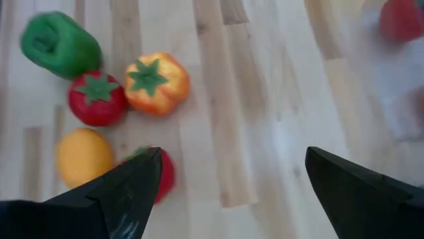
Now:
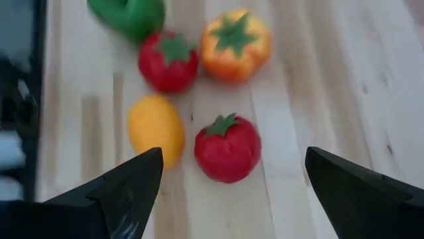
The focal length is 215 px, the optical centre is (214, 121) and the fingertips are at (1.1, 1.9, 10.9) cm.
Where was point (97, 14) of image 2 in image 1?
[30, 58]
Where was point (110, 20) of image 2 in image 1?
[42, 64]
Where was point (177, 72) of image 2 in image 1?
[101, 109]
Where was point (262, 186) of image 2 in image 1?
[183, 207]
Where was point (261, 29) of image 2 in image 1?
[174, 71]
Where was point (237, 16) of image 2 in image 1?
[149, 61]
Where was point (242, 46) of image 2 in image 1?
[155, 87]
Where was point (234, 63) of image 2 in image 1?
[149, 101]
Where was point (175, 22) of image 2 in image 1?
[114, 59]
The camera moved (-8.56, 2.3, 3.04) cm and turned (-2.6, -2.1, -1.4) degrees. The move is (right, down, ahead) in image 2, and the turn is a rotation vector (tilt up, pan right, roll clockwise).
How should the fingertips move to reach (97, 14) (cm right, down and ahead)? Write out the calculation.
In image 1: (30, 58)
Lens distortion: small
Without the rotation = (30, 58) rotated by (2.6, 2.1, 1.4) degrees = (42, 45)
Shift in x = 42 - 97 = -55 px
Pixels from centre = 42 - 214 = -172 px
Depth = (focal length * move right - pixels from centre * move ahead) / shift = (215 * (-8.56) - (-172) * 3.04) / (-55) = (-1840.4 - (-522.88)) / (-55) = -1317.52 / (-55) = 24.0 cm
Right of the camera ≈ -13.3 cm
Down from the camera ≈ -12.1 cm
From the fingertips = (right, down, depth) - fingertips = (-13.3, -12.1, 24.0) - (1.1, 1.9, 10.9) = (-14.4, -14.0, 13.1) cm
Would closing now pinch that exact spot? no
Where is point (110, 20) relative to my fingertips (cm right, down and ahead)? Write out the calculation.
In image 1: (42, 64)
Lens distortion: small
Without the rotation = (42, 64) rotated by (2.6, 2.1, 1.4) degrees = (54, 51)
Shift in x = 54 - 110 = -56 px
Pixels from centre = 54 - 214 = -160 px
Depth = (focal length * move right - pixels from centre * move ahead) / shift = (215 * (-8.56) - (-160) * 3.04) / (-56) = (-1840.4 - (-486.4)) / (-56) = -1354 / (-56) = 24.2 cm
Right of the camera ≈ -11.8 cm
Down from the camera ≈ -11.4 cm
From the fingertips = (right, down, depth) - fingertips = (-11.8, -11.4, 24.2) - (1.1, 1.9, 10.9) = (-12.9, -13.3, 13.3) cm
Would closing now pinch that exact spot? no
